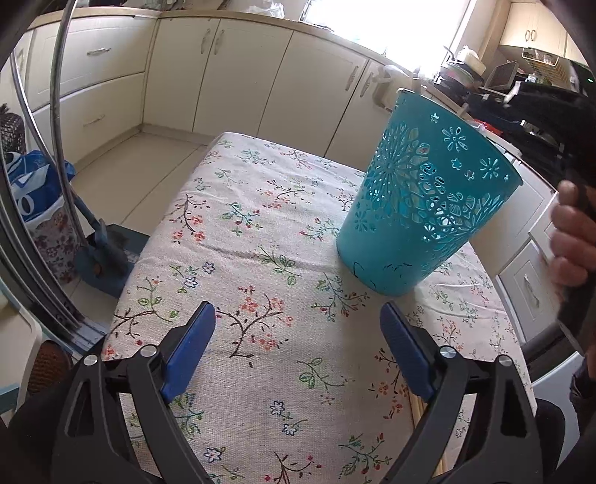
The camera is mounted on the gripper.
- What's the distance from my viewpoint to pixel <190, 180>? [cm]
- Approximately 21.9 cm
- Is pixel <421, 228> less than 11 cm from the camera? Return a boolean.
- False
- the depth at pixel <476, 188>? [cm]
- Approximately 11.2 cm
